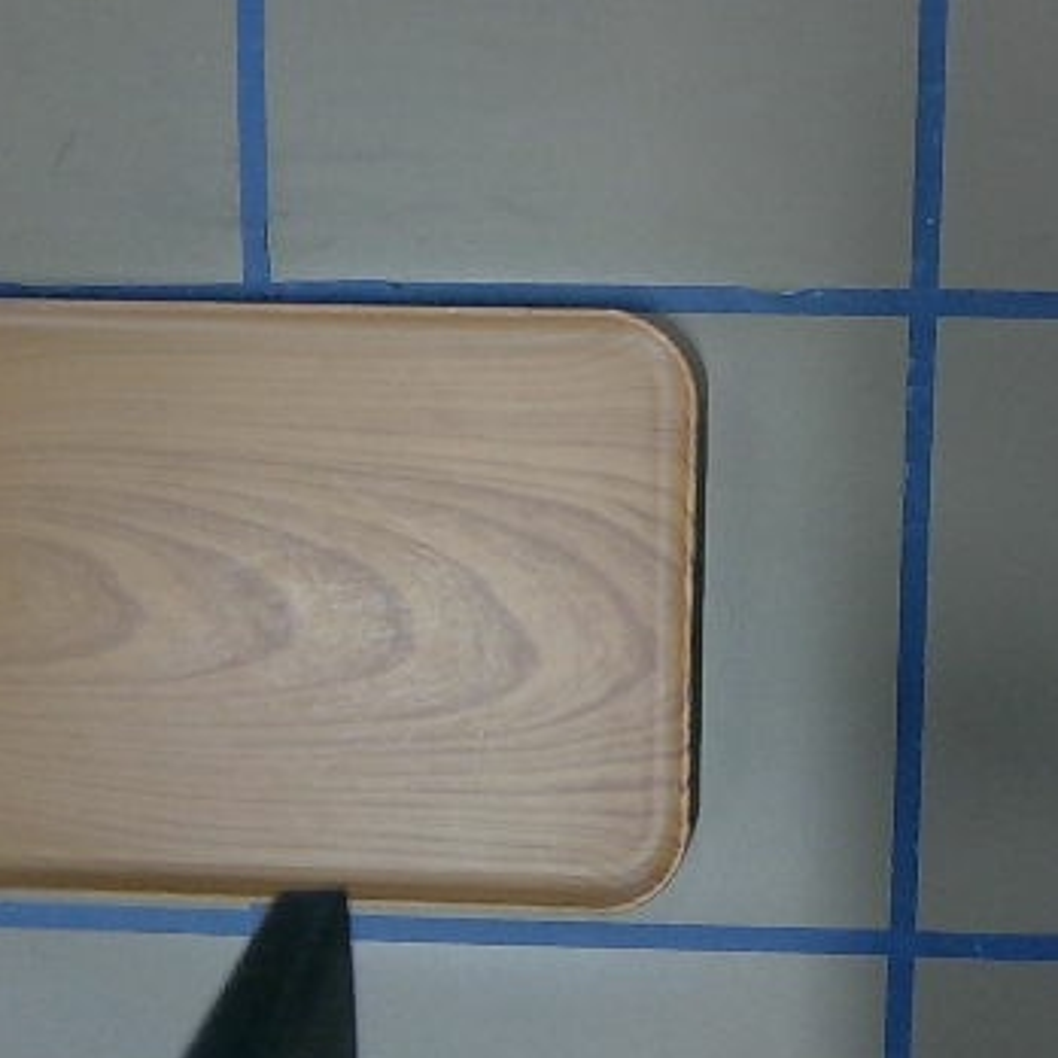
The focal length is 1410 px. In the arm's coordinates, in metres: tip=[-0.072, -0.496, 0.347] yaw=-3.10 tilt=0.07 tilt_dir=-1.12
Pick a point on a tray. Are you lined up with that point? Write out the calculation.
Tray: at (259, 594)
Going straight down, the gripper lands at: (732, 526)
Error right in the image ≈ -0.178 m
Error up in the image ≈ -0.024 m
Image right, in the arm's axes = (cos(yaw), sin(yaw)) = (cos(-3.10), sin(-3.10)) = (-0.999, -0.042)
Image up, in the arm's axes = (-sin(yaw), cos(yaw)) = (0.042, -0.999)
Move = error right * image right + error up * image up = -0.178 * (-0.999, -0.042) + (-0.024) * (0.042, -0.999) = (0.177, 0.031) m
Target = tip + move = (-0.072, -0.496) + (0.177, 0.031) = (0.105, -0.465) m
Length of the move = sqrt(0.177^2 + 0.031^2) = 0.180 m
Lined up (within 0.02 m)? 0.180 >= 0.02, so no
